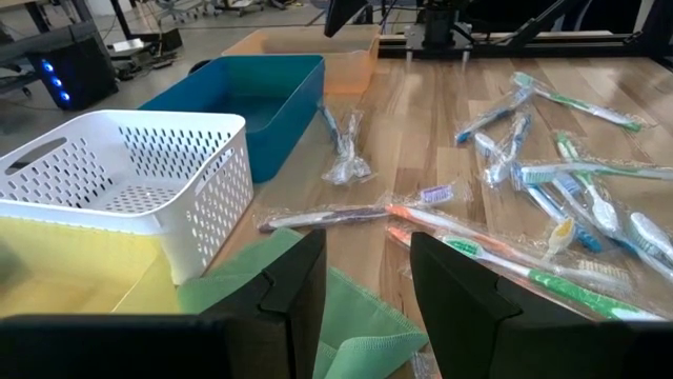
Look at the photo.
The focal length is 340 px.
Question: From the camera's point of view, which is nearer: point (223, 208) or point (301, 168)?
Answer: point (223, 208)

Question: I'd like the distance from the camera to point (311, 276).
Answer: 7.8 cm

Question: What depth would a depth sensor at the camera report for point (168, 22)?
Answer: 480.2 cm

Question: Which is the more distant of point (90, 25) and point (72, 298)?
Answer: point (90, 25)

